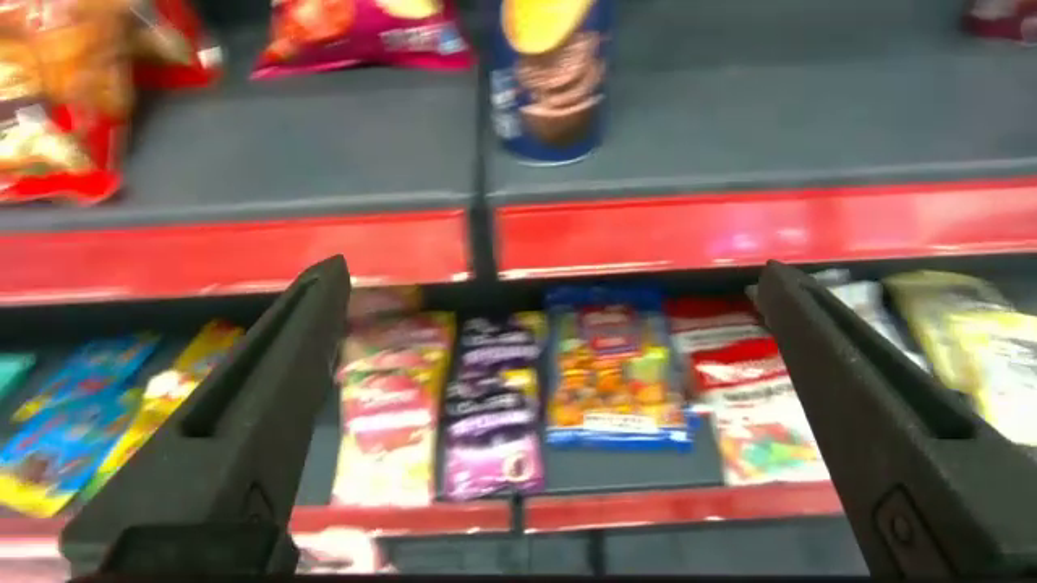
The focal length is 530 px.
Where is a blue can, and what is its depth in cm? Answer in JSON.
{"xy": [548, 62], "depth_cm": 26.1}
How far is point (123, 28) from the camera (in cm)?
37.7
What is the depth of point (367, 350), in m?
0.71
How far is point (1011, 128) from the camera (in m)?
0.30
